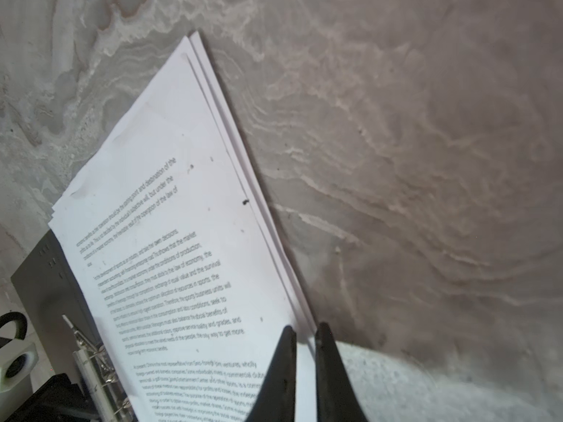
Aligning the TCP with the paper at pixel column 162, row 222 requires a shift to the left.
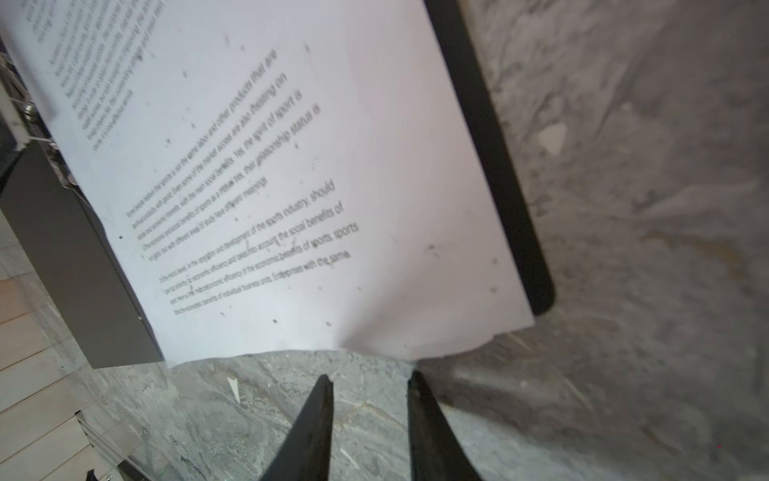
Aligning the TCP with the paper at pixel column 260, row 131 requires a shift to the left.
